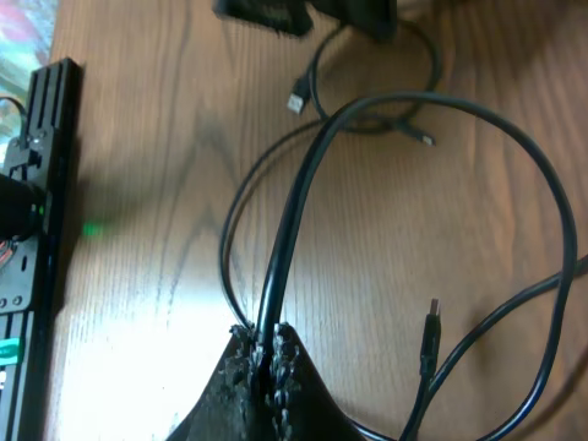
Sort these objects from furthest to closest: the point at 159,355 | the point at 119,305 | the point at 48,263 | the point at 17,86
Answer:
the point at 17,86, the point at 48,263, the point at 119,305, the point at 159,355

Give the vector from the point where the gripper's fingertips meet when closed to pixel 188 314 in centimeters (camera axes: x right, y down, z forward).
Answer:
(-7.9, 4.4, 23.0)

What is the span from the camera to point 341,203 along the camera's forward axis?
12.57 inches

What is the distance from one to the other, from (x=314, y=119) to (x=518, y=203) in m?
0.169

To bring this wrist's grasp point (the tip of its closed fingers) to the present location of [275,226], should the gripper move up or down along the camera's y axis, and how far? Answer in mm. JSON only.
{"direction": "up", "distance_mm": 30}

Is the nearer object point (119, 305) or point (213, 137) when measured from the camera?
point (119, 305)

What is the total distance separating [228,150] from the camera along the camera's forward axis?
36.7 centimetres

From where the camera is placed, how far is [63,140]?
42.0cm

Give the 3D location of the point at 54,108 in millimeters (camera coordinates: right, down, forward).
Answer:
(-277, -130, 432)

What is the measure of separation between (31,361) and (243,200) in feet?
0.792

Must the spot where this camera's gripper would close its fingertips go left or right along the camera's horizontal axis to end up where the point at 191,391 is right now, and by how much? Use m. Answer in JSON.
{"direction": "left", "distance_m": 0.071}

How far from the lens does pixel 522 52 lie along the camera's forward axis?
318mm

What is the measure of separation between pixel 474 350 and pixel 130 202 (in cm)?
31.6

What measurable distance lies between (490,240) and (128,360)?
297 millimetres

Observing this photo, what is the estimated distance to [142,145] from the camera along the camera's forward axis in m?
0.399

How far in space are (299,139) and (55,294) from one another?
0.280 metres

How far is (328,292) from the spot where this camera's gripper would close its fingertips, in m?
0.209

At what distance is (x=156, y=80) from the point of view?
16.72 inches

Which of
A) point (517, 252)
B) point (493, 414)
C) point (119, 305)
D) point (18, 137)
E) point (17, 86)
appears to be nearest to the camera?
point (493, 414)

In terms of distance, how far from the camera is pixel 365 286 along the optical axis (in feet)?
0.965

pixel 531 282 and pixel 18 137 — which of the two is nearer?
pixel 531 282

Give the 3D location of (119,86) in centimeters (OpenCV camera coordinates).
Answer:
(-20.2, -15.5, 44.0)

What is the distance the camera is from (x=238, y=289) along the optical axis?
32.0 centimetres

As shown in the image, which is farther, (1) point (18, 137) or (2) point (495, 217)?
(1) point (18, 137)

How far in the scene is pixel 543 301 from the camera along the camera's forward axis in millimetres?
262

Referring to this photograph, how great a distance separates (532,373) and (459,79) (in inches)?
8.52

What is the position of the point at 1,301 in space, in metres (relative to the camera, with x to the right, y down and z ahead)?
(-0.278, 0.078, 0.351)
